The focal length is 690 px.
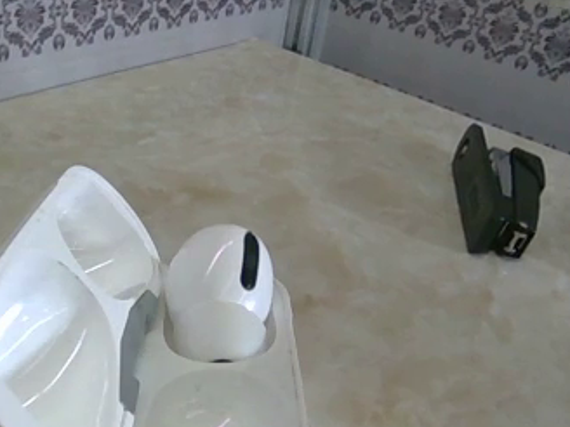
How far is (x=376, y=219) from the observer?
1.654 feet

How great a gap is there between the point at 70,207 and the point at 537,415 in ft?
1.066

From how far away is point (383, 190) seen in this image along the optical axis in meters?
0.546

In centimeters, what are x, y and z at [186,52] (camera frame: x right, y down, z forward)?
(-10.9, -17.6, 75.1)

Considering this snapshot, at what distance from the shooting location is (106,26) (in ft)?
2.109

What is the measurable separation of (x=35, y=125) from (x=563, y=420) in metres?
0.429

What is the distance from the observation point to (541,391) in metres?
0.373

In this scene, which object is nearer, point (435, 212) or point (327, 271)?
point (327, 271)

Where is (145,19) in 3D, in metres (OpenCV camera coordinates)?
(-0.141, -0.194, 0.681)

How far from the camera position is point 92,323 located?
74mm

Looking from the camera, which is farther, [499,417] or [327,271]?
[327,271]

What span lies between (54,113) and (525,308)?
396 mm

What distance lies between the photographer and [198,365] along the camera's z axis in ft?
0.264

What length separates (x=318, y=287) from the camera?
1.376 ft

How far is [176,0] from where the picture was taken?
0.706 m

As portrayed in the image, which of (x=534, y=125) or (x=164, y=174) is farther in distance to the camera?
(x=534, y=125)

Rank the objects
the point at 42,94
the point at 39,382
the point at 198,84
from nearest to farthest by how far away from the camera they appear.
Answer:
1. the point at 39,382
2. the point at 42,94
3. the point at 198,84

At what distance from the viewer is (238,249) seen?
93mm

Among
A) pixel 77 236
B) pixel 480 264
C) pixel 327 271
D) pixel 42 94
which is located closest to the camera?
pixel 77 236

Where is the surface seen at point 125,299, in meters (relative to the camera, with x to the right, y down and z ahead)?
(-0.020, 0.011, 0.085)

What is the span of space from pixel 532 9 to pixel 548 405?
1.643 ft

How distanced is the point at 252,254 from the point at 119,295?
19 mm

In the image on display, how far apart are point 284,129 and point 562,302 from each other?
276 mm
